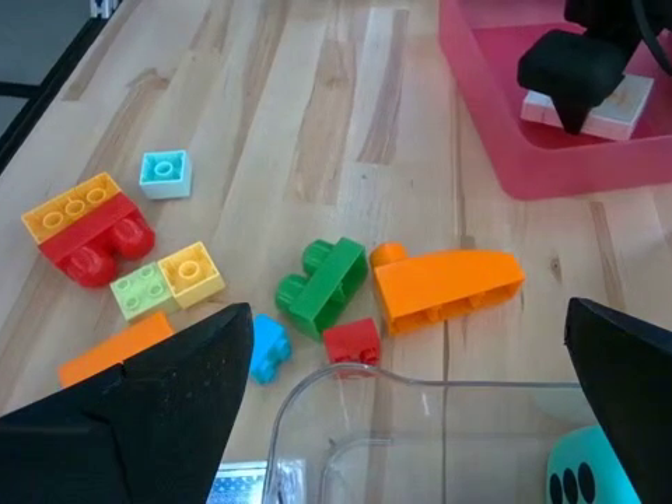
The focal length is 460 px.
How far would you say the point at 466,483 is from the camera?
258 millimetres

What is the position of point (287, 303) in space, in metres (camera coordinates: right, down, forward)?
(-0.030, 0.032, 0.295)

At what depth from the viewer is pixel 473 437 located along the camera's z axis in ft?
0.888

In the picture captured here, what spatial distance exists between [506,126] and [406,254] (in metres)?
0.125

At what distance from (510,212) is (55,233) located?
33.4 centimetres

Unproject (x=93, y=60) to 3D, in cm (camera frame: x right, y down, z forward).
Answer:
(-23.8, -18.8, 46.9)

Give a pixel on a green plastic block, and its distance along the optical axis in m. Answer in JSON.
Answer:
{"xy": [321, 277], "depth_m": 0.297}

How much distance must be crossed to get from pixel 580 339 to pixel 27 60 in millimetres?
2195

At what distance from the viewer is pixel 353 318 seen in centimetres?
31.5

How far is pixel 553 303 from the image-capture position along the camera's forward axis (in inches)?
12.35

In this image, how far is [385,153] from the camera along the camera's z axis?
0.394 meters

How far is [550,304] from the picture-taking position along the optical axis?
31.3 cm

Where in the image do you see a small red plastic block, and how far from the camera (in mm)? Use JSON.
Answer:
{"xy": [353, 343], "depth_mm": 274}

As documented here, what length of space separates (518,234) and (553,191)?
47mm

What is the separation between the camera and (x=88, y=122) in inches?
16.64

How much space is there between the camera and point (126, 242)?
12.99 inches

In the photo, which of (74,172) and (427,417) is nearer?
(427,417)

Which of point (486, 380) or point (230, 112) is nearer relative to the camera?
point (486, 380)

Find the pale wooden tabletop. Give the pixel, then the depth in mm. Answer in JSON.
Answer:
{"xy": [283, 128], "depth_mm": 413}

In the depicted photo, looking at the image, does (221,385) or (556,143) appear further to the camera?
(556,143)

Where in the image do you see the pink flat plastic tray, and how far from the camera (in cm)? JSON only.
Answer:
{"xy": [604, 161], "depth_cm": 32.0}

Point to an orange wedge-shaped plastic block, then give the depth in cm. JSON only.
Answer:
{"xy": [448, 286], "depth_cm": 29.1}
